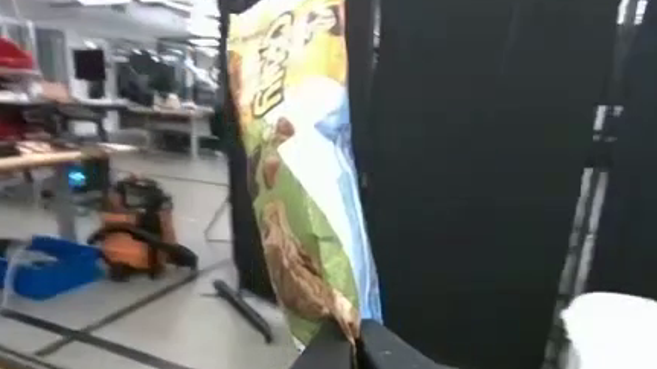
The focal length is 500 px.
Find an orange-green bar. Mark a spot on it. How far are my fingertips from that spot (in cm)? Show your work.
Where the fingertips would meet: at (350, 338), depth ≈ 10.9 cm
Orange-green bar: at (293, 159), depth ≈ 11.2 cm
Ahead = object depth - fingertip depth = 11.2 - 10.9 = 0.3 cm
Right of the fingertips ≈ -1.3 cm
Down from the fingertips ≈ -4.0 cm
Total distance = √(ahead² + right² + down²) = √(0.3² + (-1.3)² + (-4.0)²) = 4.2 cm
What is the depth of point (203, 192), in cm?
477.4
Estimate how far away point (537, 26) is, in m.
1.69
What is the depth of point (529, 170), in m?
1.83
